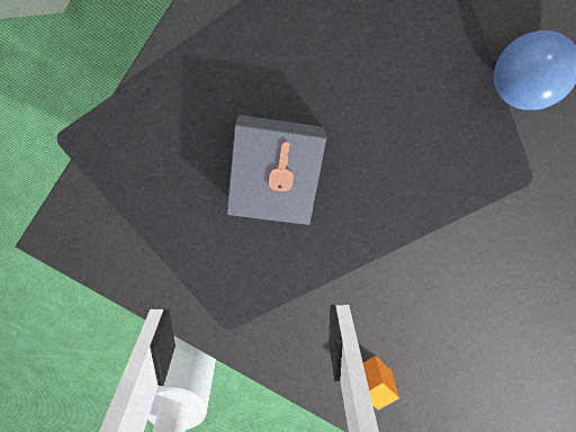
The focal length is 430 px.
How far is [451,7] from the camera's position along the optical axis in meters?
0.383

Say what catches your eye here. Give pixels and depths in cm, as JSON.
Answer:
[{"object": "block", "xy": [380, 383], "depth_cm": 54.6}, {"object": "ball", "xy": [536, 70], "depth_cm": 35.0}, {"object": "key", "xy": [281, 172], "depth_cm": 41.0}, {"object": "box", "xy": [264, 158], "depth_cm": 40.6}]

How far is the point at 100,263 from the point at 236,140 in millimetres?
244

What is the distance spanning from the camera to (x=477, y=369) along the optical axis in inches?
23.67

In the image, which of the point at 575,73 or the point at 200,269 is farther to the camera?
the point at 200,269

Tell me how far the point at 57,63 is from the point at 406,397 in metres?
1.220

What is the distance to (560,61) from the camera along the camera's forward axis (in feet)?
1.131

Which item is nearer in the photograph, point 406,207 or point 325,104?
point 325,104

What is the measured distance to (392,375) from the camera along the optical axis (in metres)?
0.589

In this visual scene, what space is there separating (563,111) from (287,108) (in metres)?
0.279

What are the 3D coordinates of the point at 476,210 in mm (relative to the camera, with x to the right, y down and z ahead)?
(214, -6, 482)

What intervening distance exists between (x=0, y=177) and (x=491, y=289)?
1445 millimetres

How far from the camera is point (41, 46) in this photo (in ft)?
3.861

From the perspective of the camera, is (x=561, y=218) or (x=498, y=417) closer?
(x=561, y=218)

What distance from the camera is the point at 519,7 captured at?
1.264 feet

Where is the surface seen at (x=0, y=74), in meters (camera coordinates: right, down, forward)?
(-0.817, -0.401, 1.210)

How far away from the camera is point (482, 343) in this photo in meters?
0.578

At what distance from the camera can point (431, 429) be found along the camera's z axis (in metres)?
0.661
